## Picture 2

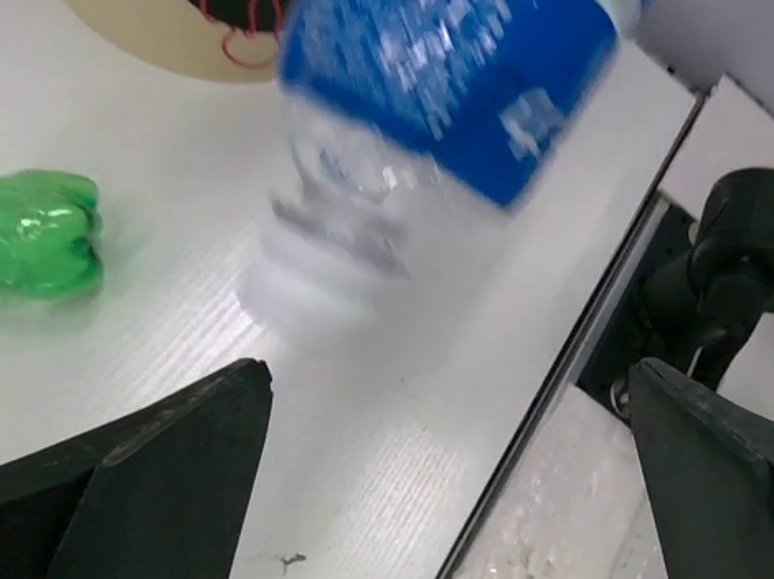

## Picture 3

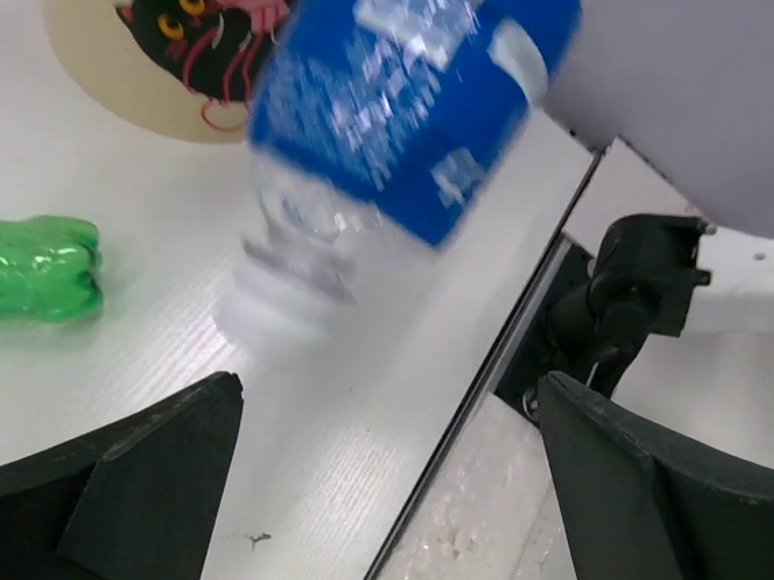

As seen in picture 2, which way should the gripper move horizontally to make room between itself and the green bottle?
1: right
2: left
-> 1
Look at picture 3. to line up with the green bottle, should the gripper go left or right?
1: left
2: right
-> 1
